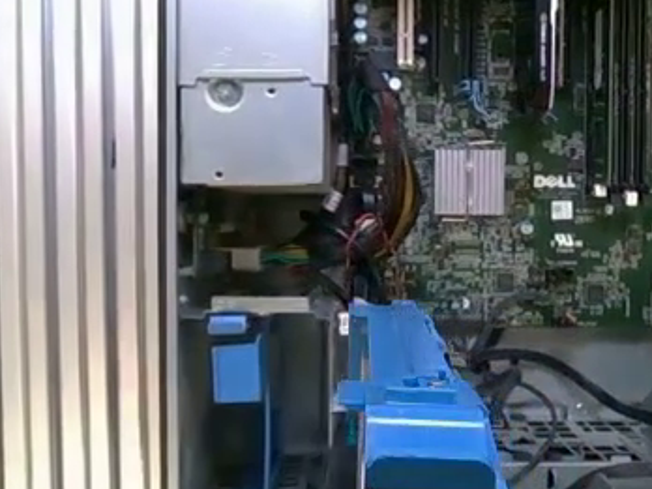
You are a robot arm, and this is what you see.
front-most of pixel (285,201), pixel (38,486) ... pixel (285,201)
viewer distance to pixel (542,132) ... 47.5 cm
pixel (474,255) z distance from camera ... 47.9 cm
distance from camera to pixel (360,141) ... 47.0 cm
